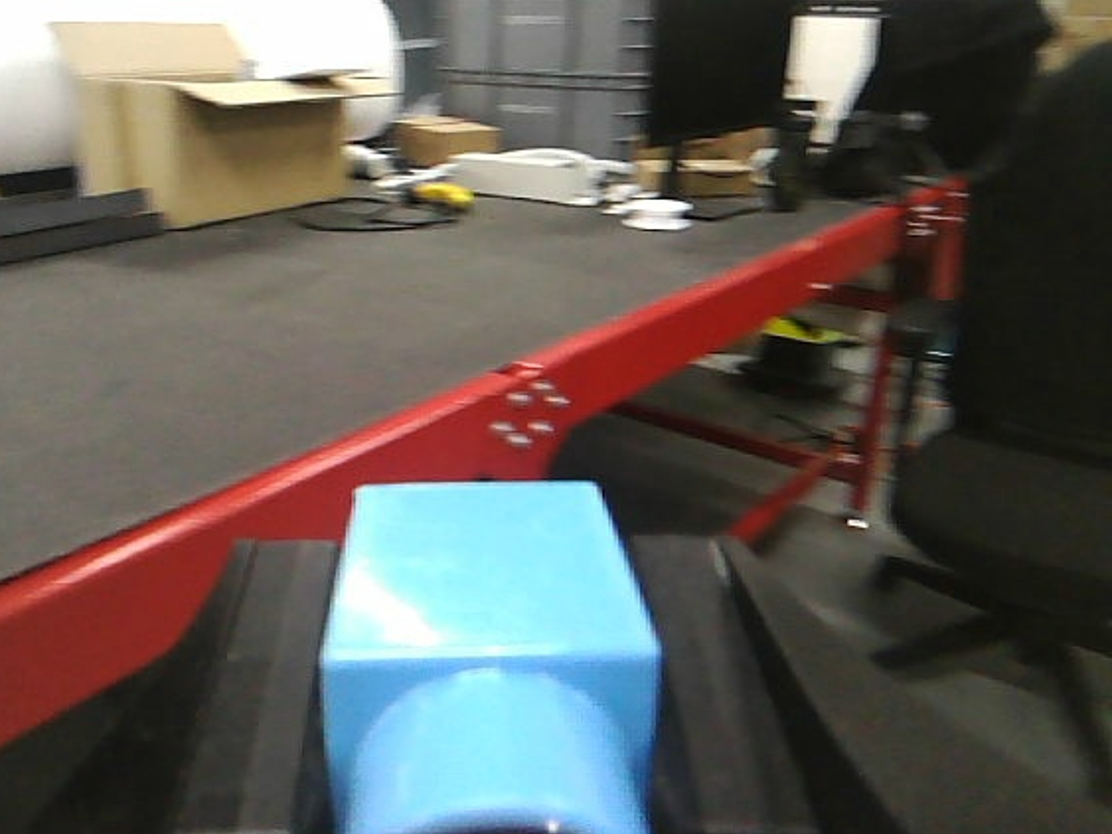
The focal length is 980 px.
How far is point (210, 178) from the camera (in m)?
1.634
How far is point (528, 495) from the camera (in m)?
0.119
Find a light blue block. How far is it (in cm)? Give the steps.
Position in the image: (490, 653)
Edges: (322, 667), (658, 667)
Apparent span = 658 − 322 = 336 px
True span ≈ 3.1 cm
Distance = focal length × true span ÷ apparent span = 980 × 3.1 ÷ 336 = 9.0 cm
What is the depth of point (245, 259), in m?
1.450
